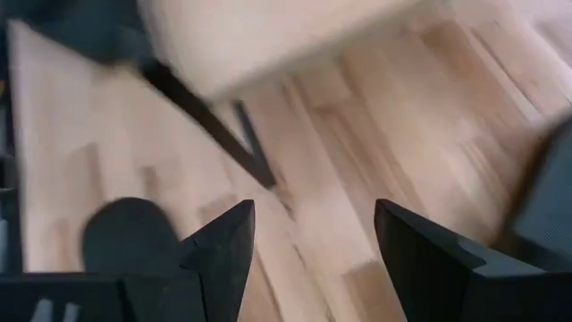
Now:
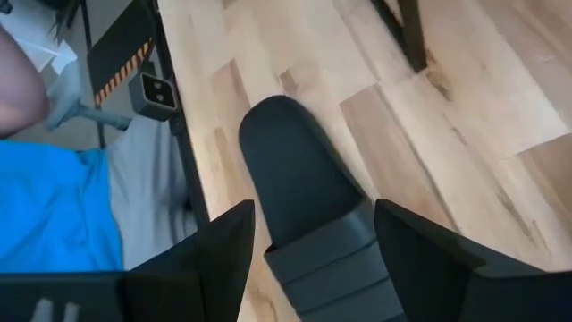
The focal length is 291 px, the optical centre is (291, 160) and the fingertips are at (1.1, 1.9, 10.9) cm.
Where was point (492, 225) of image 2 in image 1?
out of view
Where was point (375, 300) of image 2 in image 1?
out of view
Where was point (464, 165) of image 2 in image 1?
[300, 283]
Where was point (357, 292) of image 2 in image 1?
out of view
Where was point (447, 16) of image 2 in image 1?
[295, 143]
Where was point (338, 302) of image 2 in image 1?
out of view
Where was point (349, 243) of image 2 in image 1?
out of view
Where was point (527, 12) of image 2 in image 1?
[349, 149]
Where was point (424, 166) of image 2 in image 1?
[270, 288]
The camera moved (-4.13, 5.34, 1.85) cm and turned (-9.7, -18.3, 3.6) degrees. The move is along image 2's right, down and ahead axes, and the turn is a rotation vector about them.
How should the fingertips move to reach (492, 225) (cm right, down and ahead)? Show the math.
Match in image 1: out of view, so can't triangulate
Depth ≈ 20.4 cm
Right of the camera ≈ 14.3 cm
Down from the camera ≈ 4.6 cm
Offset = (right, down, depth) - fingertips = (14.3, 4.6, 20.4) - (1.1, 1.9, 10.9) = (13.2, 2.7, 9.5) cm
Would closing now pinch that exact spot? no
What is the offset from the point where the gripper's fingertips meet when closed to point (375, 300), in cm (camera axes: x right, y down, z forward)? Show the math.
Match in image 1: out of view, so can't triangulate
Depth ≈ 18.0 cm
Right of the camera ≈ 5.3 cm
Down from the camera ≈ 8.8 cm
Offset = (right, down, depth) - fingertips = (5.3, 8.8, 18.0) - (1.1, 1.9, 10.9) = (4.2, 6.9, 7.1) cm
Would closing now pinch that exact spot? no
